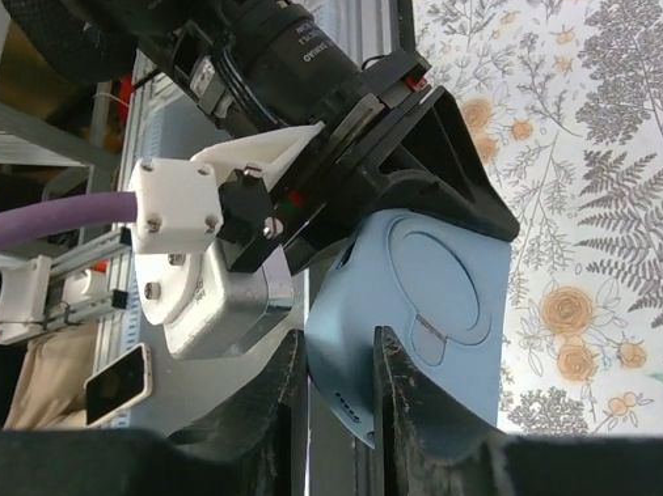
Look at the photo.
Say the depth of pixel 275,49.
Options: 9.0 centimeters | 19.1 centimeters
19.1 centimeters
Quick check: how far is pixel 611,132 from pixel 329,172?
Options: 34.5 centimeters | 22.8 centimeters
34.5 centimeters
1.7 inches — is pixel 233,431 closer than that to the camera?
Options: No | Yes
No
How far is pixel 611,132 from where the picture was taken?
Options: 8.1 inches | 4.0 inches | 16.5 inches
16.5 inches
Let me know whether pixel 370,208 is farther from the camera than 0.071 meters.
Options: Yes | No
Yes
